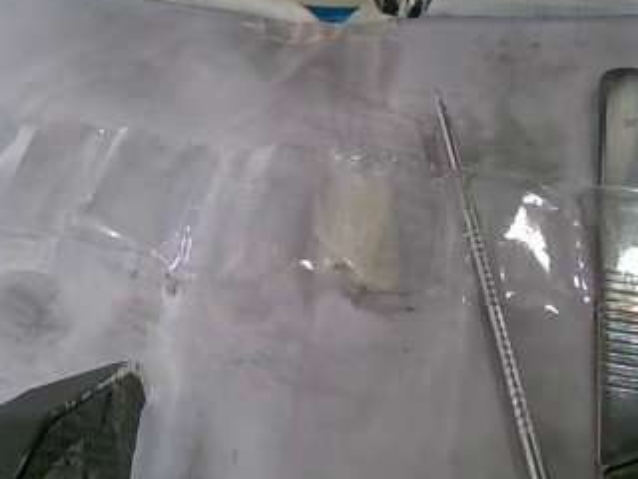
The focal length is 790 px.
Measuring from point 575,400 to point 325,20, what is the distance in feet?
0.35

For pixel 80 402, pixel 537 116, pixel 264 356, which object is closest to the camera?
pixel 80 402

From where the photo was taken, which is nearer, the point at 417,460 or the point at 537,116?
the point at 417,460

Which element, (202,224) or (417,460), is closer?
(417,460)

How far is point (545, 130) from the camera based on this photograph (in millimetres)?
142

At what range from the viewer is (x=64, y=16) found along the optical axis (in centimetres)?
18.3

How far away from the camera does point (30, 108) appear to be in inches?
5.95

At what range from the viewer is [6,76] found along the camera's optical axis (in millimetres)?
160

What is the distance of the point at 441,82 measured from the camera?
0.15 m

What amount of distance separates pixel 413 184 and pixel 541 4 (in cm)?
6.4

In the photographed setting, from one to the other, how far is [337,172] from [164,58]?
0.179 feet

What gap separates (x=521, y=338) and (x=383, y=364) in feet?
0.06

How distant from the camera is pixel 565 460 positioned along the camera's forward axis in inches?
3.74

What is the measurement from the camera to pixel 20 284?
11.9 centimetres

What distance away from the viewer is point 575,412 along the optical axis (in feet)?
0.33

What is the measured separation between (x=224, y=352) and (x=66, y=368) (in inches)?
0.87

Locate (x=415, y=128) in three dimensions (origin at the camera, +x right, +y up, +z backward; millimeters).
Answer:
(17, 20, -143)

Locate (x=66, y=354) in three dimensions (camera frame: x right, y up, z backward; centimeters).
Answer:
(-3.6, -1.6, -11.1)

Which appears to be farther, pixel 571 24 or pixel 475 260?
pixel 571 24

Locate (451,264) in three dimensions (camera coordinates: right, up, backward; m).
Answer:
(0.020, -0.004, -0.119)

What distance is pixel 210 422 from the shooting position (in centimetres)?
10.2

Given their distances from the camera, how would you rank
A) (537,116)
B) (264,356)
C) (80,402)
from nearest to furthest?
(80,402) < (264,356) < (537,116)

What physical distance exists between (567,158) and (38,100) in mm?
98
